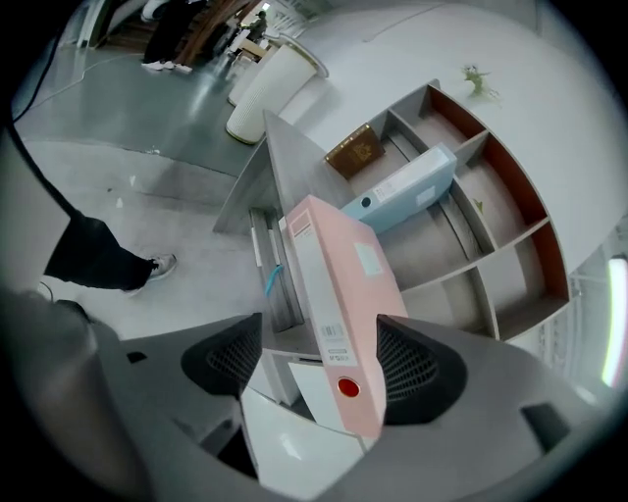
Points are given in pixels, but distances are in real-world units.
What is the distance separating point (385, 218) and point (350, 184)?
34.0cm

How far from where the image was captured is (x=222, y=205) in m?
0.872

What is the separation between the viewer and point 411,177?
0.287m

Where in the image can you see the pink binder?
[339, 283]

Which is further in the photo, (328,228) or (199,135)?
(199,135)

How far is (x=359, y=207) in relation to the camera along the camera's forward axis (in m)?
0.372

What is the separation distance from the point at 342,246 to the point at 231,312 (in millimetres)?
754

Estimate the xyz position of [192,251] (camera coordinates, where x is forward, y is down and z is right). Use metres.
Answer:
(0.638, 0.029, -0.653)

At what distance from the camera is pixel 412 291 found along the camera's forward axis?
378mm

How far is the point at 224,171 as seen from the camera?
68.0 centimetres

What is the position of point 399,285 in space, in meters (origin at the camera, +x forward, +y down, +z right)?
(0.516, 0.153, 0.314)

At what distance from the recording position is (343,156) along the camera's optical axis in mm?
558

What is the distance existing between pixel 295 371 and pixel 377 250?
0.330 metres

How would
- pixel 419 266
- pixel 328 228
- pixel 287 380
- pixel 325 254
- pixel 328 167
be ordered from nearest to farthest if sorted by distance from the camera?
pixel 325 254 < pixel 328 228 < pixel 287 380 < pixel 419 266 < pixel 328 167

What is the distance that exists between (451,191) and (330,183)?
16.30 inches

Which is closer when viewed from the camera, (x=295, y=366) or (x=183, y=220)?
(x=295, y=366)

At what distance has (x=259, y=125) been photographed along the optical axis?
838mm

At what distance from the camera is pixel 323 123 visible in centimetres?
82.7

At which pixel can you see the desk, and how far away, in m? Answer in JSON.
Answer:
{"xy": [295, 167], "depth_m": 0.341}
